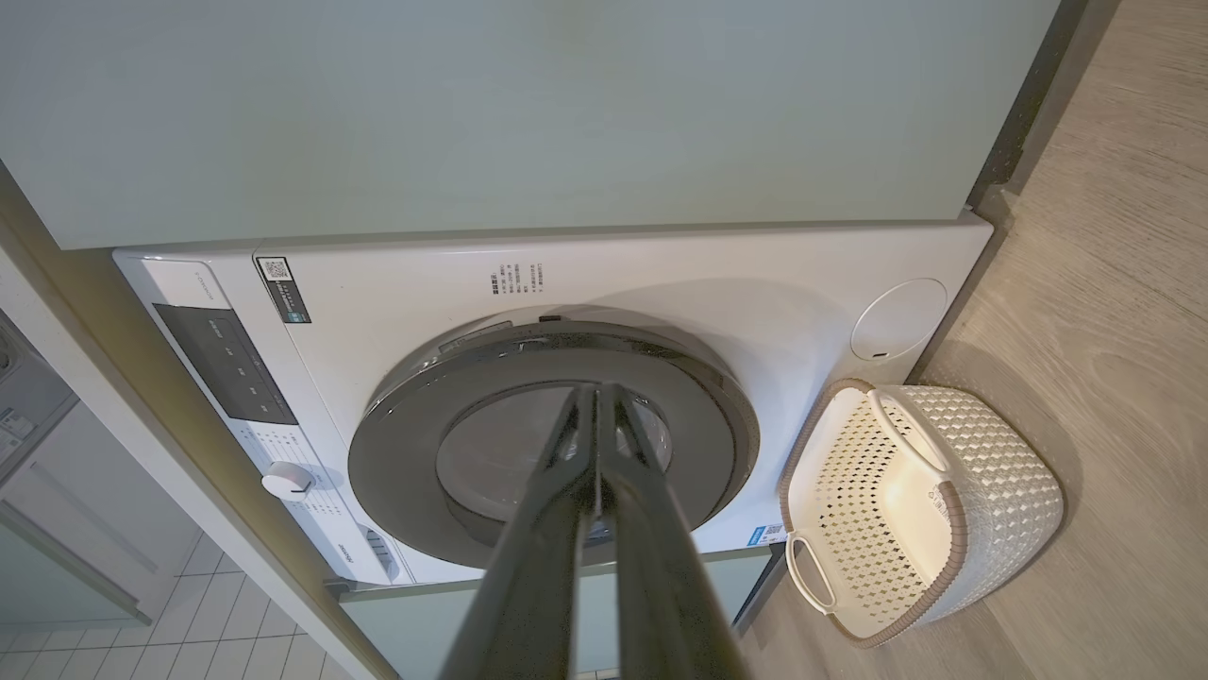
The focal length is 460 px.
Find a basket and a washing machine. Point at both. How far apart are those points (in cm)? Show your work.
Basket: at (920, 492), depth ≈ 58.0 cm
Washing machine: at (388, 355), depth ≈ 42.5 cm
Offset in the image plane ≈ 63.5 cm
Depth offset = 58.0 − 42.5 = 15.5 cm
Total distance = √(offset in the image plane² + depth offset²) = √(63.5² + 15.5²) = 65.4 cm
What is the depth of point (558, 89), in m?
0.312
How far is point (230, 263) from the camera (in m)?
0.348
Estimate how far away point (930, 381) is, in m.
0.560
